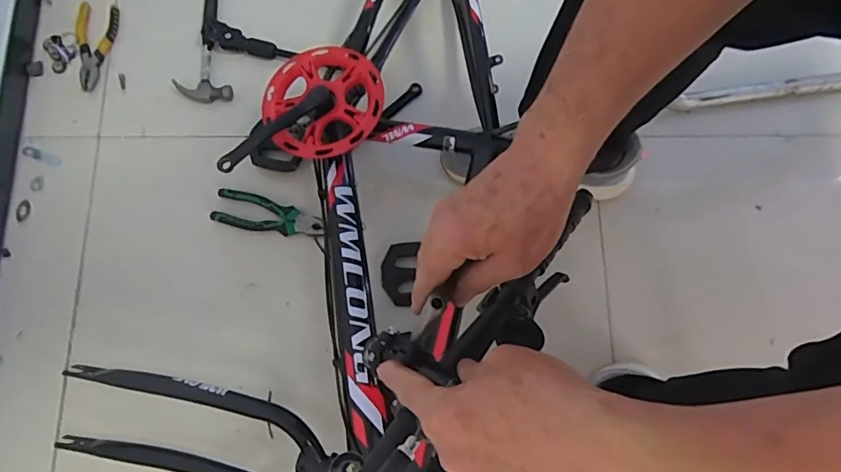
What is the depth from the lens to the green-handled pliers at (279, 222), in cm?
77.3
